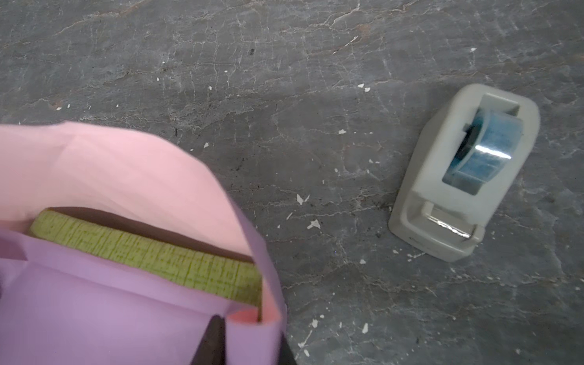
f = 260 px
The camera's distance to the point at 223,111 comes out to 28 centimetres.
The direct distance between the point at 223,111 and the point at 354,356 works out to 24 centimetres.
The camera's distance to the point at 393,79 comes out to 29 centimetres.
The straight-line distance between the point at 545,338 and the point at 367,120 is 19 centimetres.
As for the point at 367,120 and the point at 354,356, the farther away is the point at 367,120.
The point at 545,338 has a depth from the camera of 21 centimetres.
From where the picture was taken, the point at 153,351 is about 9 centimetres away.
